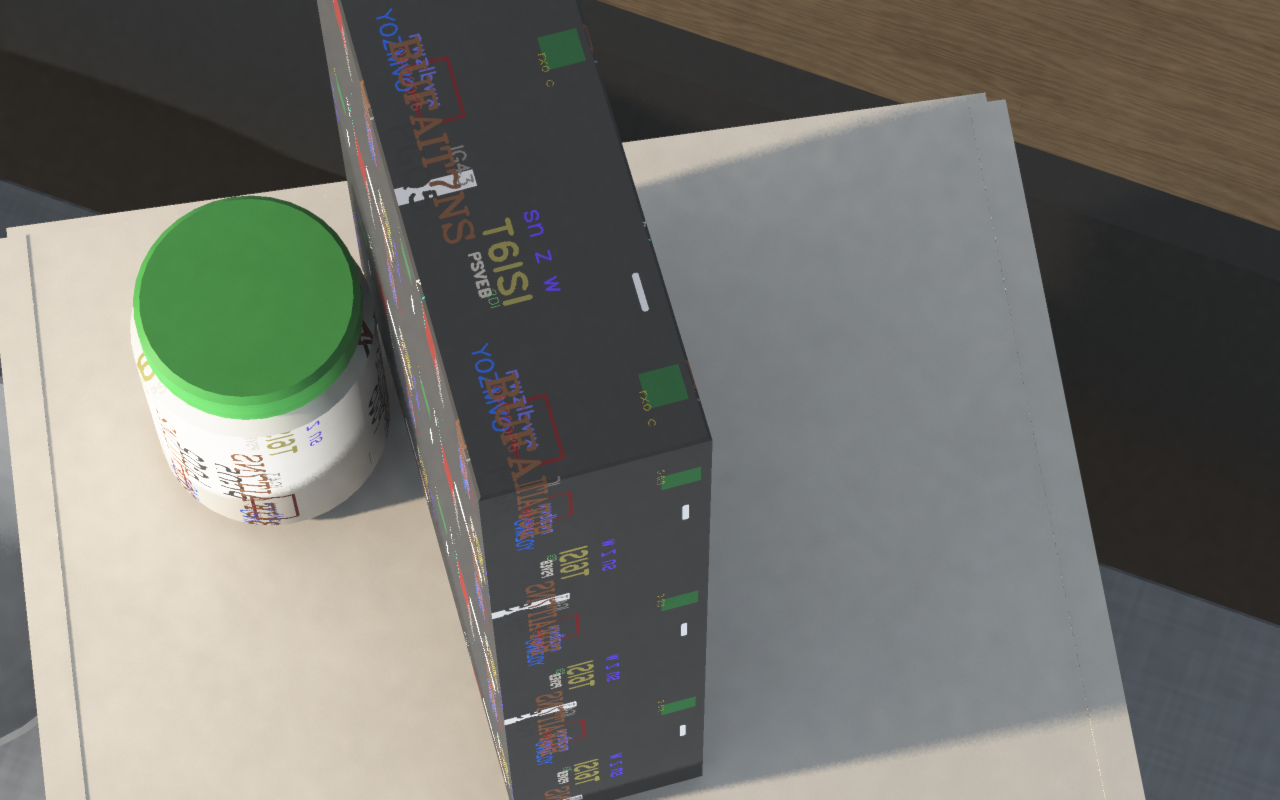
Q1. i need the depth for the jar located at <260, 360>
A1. The jar located at <260, 360> is at a depth of 4.0 ft.

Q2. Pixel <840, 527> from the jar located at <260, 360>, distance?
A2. A string stretched from pixel <840, 527> to the jar located at <260, 360> would measure 0.6 ft.

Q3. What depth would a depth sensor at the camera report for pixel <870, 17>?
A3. The distance between the lens and pixel <870, 17> is 9.4 ft.

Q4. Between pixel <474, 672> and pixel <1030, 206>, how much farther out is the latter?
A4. The depth offset of pixel <1030, 206> relative to pixel <474, 672> is 1.2 ft.

